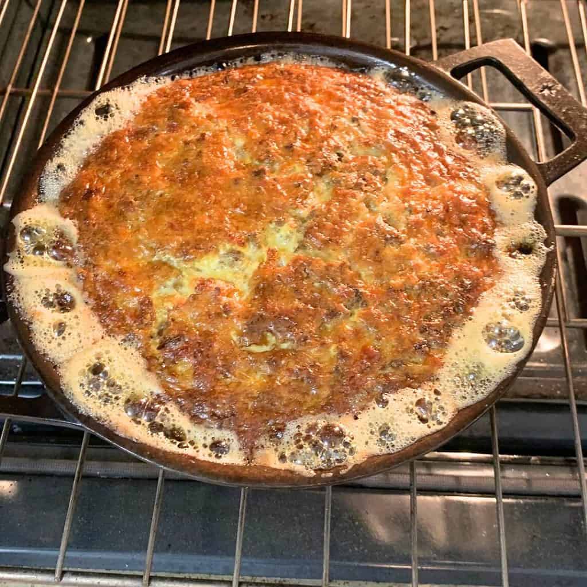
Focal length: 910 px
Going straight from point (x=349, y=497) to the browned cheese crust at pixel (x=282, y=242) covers 6.4 in.
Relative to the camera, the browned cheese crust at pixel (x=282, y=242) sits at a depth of 19.9 in.
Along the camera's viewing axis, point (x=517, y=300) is 19.6 in out.
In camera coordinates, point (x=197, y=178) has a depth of 20.4 in.
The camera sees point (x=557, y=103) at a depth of 21.2 in.
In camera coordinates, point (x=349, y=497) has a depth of 21.7 in.
